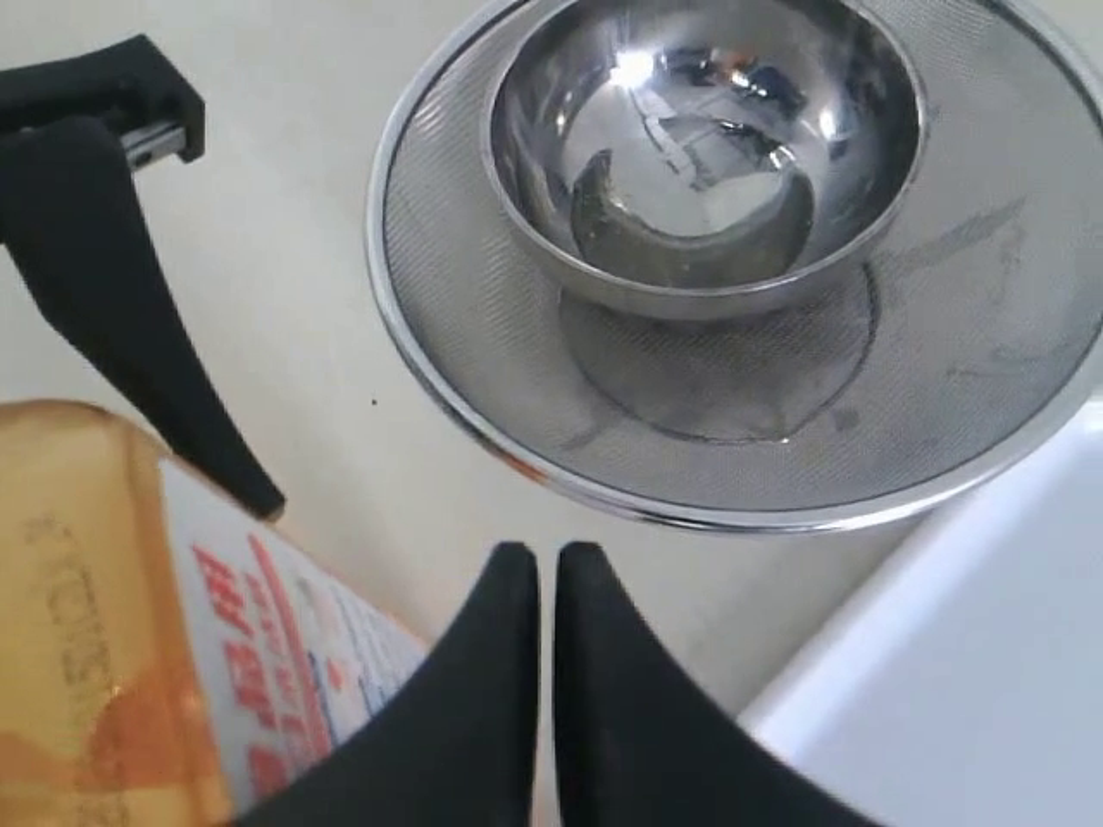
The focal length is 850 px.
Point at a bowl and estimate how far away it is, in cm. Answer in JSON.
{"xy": [698, 162], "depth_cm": 29.3}
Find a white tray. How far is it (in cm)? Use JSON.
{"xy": [943, 702], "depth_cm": 24.0}
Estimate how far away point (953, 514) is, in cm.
26.1
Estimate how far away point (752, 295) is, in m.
0.240
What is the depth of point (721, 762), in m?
0.068
